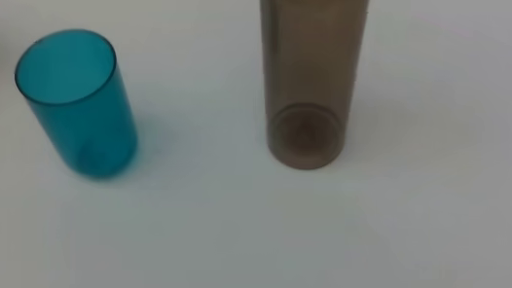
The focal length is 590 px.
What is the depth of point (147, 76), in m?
0.51
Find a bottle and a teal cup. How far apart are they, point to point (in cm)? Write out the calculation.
Bottle: pixel (310, 57), depth ≈ 35.1 cm
Teal cup: pixel (79, 104), depth ≈ 38.4 cm
Difference across the image ≈ 14.7 cm
Depth difference = 38.4 − 35.1 = 3.3 cm
Straight-line distance = √(difference across the image² + depth difference²) = √(14.7² + 3.3²) = 15.1 cm
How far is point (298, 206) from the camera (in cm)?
44.0
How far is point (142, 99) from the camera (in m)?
0.50
